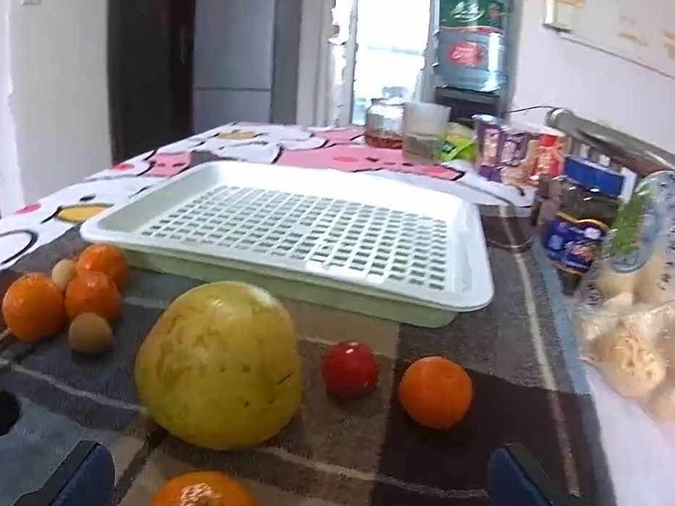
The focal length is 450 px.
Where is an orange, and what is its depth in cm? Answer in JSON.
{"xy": [436, 392], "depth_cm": 20.4}
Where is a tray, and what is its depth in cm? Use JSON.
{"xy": [324, 228], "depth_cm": 40.7}
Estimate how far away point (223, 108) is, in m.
2.451
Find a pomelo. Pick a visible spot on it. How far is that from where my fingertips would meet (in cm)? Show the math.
Where the fingertips would meet: at (301, 438), depth ≈ 12.9 cm
Pomelo: at (222, 366), depth ≈ 16.4 cm
Ahead = object depth - fingertip depth = 16.4 - 12.9 = 3.5 cm
Right of the fingertips ≈ -2.9 cm
Down from the fingertips ≈ -1.8 cm
Total distance = sqrt(ahead^2 + right^2 + down^2) = sqrt(3.5^2 + (-2.9)^2 + (-1.8)^2) = 4.9 cm
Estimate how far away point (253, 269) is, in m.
0.286
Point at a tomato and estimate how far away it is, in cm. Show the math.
Pixel: (349, 367)
Opposite edges: (342, 342), (358, 399)
Apparent size = sqrt((358 - 342)^2 + (399 - 342)^2) = 59 px
Actual size ≈ 3.1 cm
Distance from the camera = focal length * actual size / apparent size = 450 * 3.1 / 59 = 23.6 cm
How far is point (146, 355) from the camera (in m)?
0.181
